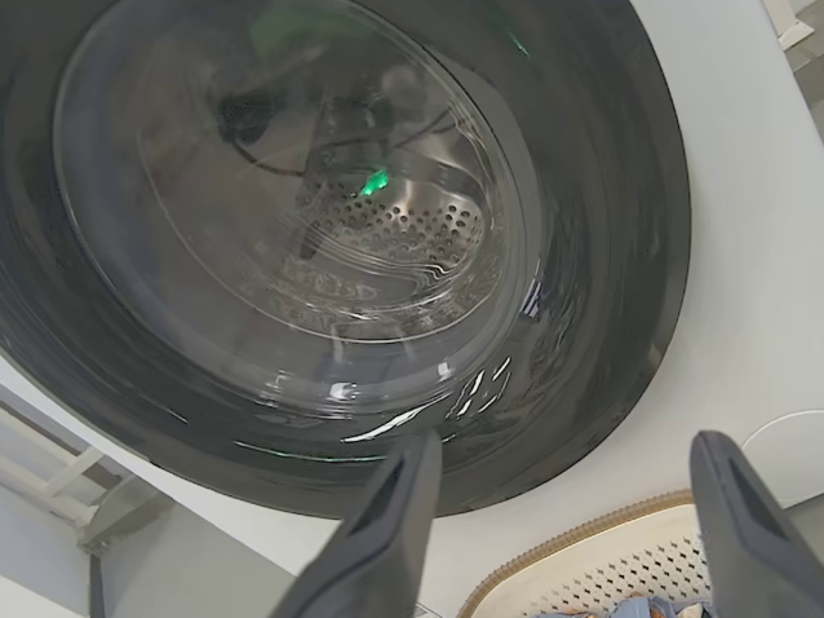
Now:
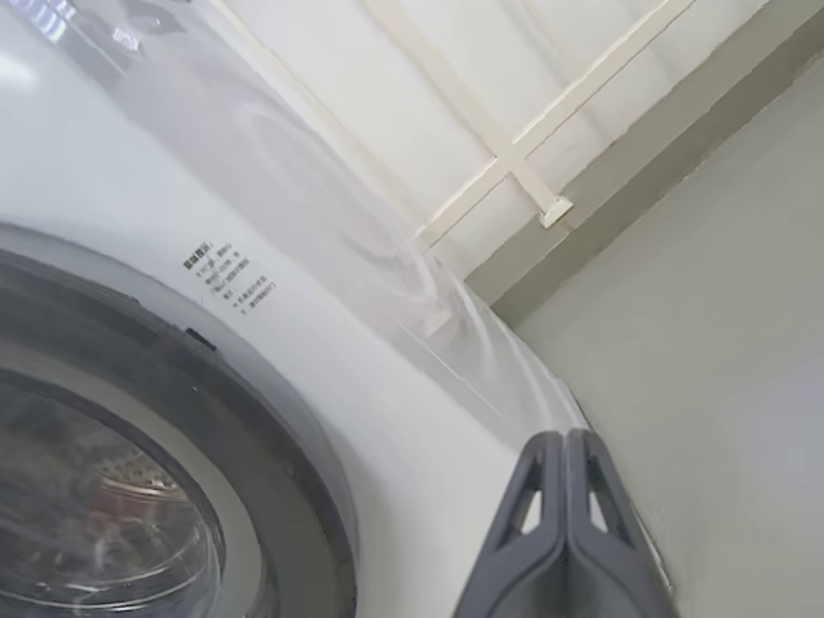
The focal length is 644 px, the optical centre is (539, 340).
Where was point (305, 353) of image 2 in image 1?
[694, 46]
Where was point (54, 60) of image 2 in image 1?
out of view
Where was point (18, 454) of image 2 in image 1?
[321, 138]
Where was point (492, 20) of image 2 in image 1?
out of view
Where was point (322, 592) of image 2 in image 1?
[633, 338]
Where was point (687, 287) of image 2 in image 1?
out of view
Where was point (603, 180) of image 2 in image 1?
out of view
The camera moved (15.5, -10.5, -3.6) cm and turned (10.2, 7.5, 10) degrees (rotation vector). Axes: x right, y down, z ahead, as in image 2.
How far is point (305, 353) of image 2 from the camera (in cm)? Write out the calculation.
Same point in image 1: (694, 46)
Lens distortion: small
Corrected for the turn = (694, 46) rotated by (-10.2, -7.5, -10) degrees = (561, 166)
Disparity in x = 561 - 305 = 256 px
Pixels from centre = 561 - 539 = 22 px
Depth = (focal length × move right - pixels from centre × move ahead) / disparity = (644 × 15.5 - 22 × (-3.6)) / 256 = (9982 - (-79.2)) / 256 = 10061.2 / 256 = 39.3 cm
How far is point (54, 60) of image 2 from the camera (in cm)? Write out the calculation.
Same point in image 1: out of view, so can't triangulate
Depth ≈ 30.7 cm
